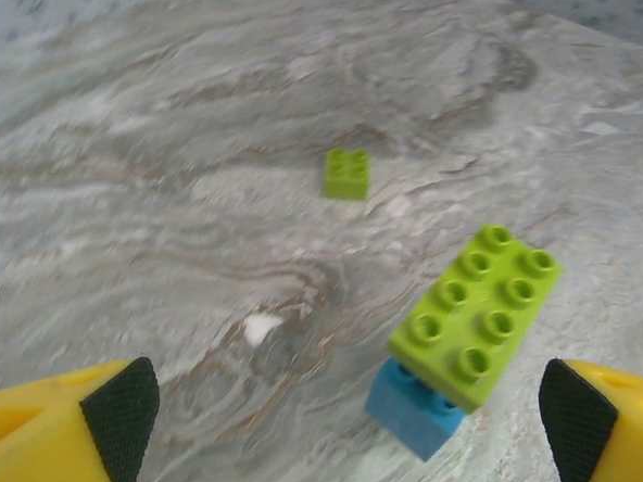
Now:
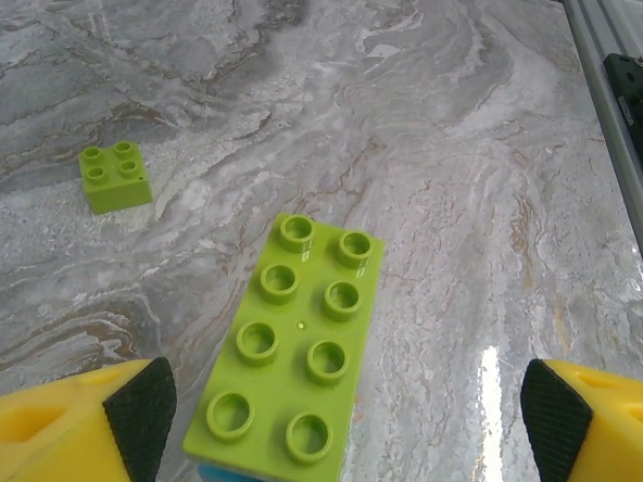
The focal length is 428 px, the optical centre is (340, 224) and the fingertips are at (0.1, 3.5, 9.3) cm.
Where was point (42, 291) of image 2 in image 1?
[277, 238]
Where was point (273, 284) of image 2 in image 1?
[471, 265]
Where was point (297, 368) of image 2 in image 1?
[474, 323]
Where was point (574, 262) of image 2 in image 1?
out of view
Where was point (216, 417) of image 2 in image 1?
[416, 327]
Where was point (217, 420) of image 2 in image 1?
[416, 329]
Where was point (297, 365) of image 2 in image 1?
[475, 321]
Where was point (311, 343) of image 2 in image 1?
[490, 310]
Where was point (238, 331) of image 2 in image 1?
[441, 284]
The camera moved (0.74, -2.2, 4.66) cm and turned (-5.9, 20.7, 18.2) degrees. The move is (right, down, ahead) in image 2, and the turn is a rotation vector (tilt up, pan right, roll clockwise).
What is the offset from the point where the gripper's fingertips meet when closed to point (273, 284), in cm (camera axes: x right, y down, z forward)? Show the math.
Match in image 1: (471, 265)
Lens distortion: small
Without the rotation = (471, 265) rotated by (5.9, -20.7, -18.2) degrees = (314, 203)
Disparity in y = 203 - 284 = -81 px
Pixels from centre = 203 - 224 = -21 px
Depth = (focal length × move down - pixels from centre × move ahead) / disparity = (428 × (-2.2) - (-21) × 4.66) / (-81) = (-941.6 - (-97.86)) / (-81) = -843.74 / (-81) = 10.4 cm
Right of the camera = (x - centre x) × depth / focal length = (273 - 340) × 10.4 / 428 = -1.6 cm
Down from the camera = (y - centre y) × depth / focal length = (284 - 224) × 10.4 / 428 = 1.5 cm
Offset = (right, down, depth) - fingertips = (-1.6, 1.5, 10.4) - (0.1, 3.5, 9.3) = (-1.7, -2.0, 1.1) cm
Between the fingers? no
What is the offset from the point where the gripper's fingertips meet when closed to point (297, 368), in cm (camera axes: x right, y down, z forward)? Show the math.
Match in image 1: (474, 323)
Lens distortion: small
Without the rotation = (474, 323) rotated by (5.9, -20.7, -18.2) degrees = (332, 254)
Disparity in y = 254 - 368 = -114 px
Pixels from centre = 254 - 224 = 30 px
Depth = (focal length × move down - pixels from centre × move ahead) / disparity = (428 × (-2.2) - 30 × 4.66) / (-114) = (-941.6 - 139.8) / (-114) = -1081.4 / (-114) = 9.5 cm
Right of the camera = (x - centre x) × depth / focal length = (297 - 340) × 9.5 / 428 = -1.0 cm
Down from the camera = (y - centre y) × depth / focal length = (368 - 224) × 9.5 / 428 = 3.2 cm
Offset = (right, down, depth) - fingertips = (-1.0, 3.2, 9.5) - (0.1, 3.5, 9.3) = (-1.1, -0.3, 0.2) cm
Between the fingers? yes
